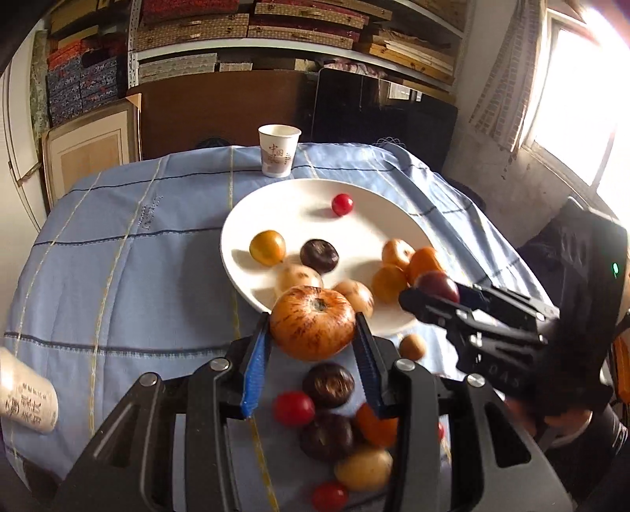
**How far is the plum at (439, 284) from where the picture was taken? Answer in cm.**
Approximately 15.7 centimetres.

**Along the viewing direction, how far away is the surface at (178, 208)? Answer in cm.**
Close to 31.7 centimetres.

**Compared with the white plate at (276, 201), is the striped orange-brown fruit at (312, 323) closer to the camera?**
yep

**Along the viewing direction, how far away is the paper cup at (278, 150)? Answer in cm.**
Depth: 37.1 centimetres.

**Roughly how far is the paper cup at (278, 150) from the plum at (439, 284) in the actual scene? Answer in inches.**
approx 12.9 inches

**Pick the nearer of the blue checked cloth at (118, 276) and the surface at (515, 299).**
Closer: the surface at (515, 299)

